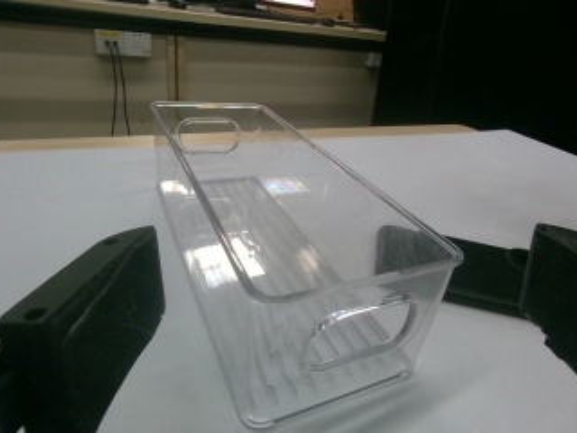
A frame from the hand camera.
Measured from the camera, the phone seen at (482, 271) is 275 millimetres away.
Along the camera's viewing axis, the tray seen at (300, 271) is 268 millimetres out.
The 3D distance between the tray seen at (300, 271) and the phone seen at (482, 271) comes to 132 millimetres.
